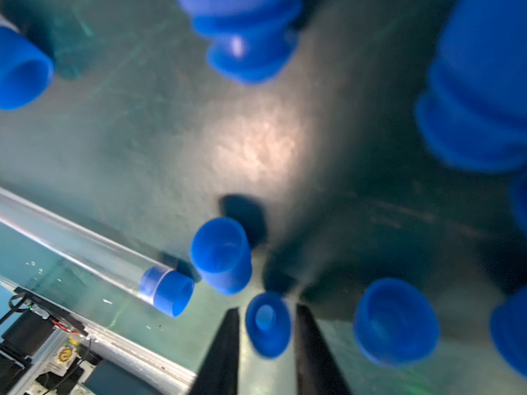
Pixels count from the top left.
What lateral offset separates the blue stopper at (219, 243) from the gripper's fingertips? -> 1.1 cm left
Estimate the camera's range to the small bright-blue plastic stopper at (268, 317). -> 8.6 cm
In the wrist camera's image, what's the vertical gap between the small bright-blue plastic stopper at (268, 317) and the gripper's pointing direction? -> 1.1 cm up
